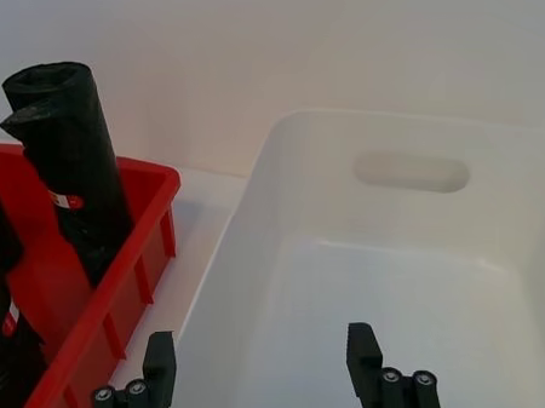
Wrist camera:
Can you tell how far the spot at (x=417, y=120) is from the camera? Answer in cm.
31.7 centimetres

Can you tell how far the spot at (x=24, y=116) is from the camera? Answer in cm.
24.1 centimetres

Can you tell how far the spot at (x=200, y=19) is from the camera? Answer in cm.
36.9 centimetres

